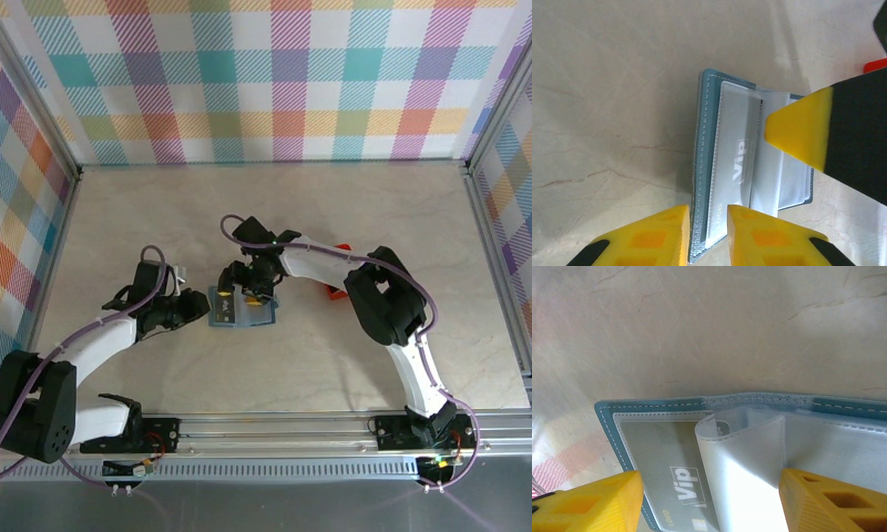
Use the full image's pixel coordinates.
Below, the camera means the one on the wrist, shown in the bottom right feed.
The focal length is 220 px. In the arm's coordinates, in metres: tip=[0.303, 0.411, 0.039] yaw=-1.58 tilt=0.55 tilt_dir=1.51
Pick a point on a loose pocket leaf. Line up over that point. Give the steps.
Loose pocket leaf: at (748, 460)
Where the gripper would land: (710, 481)
Gap right in the picture ≈ 0.014 m
Gap up in the picture ≈ 0.015 m
Picture right, in the arm's axes = (cos(yaw), sin(yaw)) = (cos(-1.58), sin(-1.58)) = (-0.009, -1.000)
Picture up, in the arm's axes = (-sin(yaw), cos(yaw)) = (1.000, -0.009)
Move = gap right × picture right + gap up × picture up = 0.014 × (-0.009, -1.000) + 0.015 × (1.000, -0.009) = (0.015, -0.014) m
Goal = tip + move = (0.303, 0.411) + (0.015, -0.014) = (0.318, 0.397) m
Distance to move = √(0.015² + (-0.014)²) = 0.021 m
Lined up before moving (within 0.02 m)? 0.021 ≥ 0.02, so no
